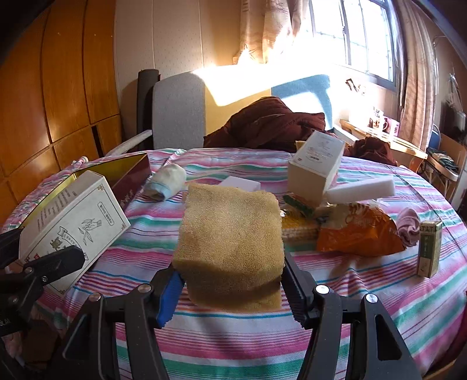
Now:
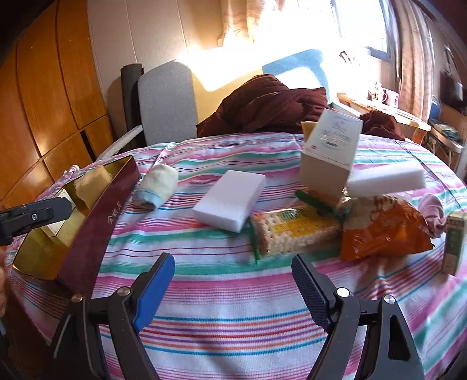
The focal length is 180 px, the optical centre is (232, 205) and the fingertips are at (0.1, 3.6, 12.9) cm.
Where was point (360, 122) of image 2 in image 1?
[342, 142]
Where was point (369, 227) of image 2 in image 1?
[343, 228]
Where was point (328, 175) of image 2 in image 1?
[309, 182]
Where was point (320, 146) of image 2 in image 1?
[304, 159]
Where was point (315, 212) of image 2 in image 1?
[299, 214]
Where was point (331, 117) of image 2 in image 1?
[318, 137]
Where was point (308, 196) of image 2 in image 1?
[295, 201]
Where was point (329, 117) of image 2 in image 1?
[317, 137]
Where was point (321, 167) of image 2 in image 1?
[304, 175]
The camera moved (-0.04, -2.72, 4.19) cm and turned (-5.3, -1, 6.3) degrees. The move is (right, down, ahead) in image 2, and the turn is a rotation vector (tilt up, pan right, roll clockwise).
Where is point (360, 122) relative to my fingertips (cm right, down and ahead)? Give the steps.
In image 1: (342, 142)
Lens distortion: too large to triangulate
Depth by eye ~ 15.5 cm
Right of the camera ~ 15.0 cm
Down from the camera ~ -9.8 cm
Offset = (right, down, depth) - fingertips = (15.0, -9.8, 15.5) - (0.1, 3.6, 12.9) = (14.9, -13.4, 2.6) cm
Between the fingers? no
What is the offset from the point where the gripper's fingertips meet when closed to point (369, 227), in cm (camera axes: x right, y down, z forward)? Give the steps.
In image 1: (343, 228)
Lens distortion: too large to triangulate
Depth by eye ~ 14.5 cm
Right of the camera ~ 14.0 cm
Down from the camera ~ 2.3 cm
Offset = (right, down, depth) - fingertips = (14.0, 2.3, 14.5) - (0.1, 3.6, 12.9) = (13.9, -1.3, 1.6) cm
Between the fingers? no
